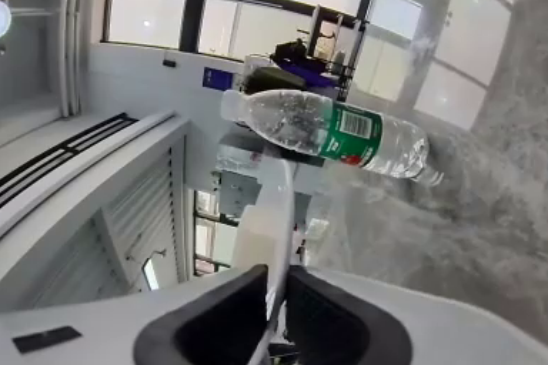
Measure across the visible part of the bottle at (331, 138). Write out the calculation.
Real size ≈ 5.5 cm
Endpoints: (327, 157), (341, 104)
Size in the image = √((341 - 327)² + (157 - 104)²) = 55 px
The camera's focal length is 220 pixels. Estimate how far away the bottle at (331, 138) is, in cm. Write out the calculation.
Depth = focal length × real size / size in the image = 220 × 5.5 / 55 = 22.0 cm
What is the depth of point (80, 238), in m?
1.919
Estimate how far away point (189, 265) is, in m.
5.054
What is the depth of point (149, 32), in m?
3.197
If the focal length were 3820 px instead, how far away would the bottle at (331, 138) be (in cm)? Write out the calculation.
Depth = focal length × real size / size in the image = 3820 × 5.5 / 55 = 382.0 cm
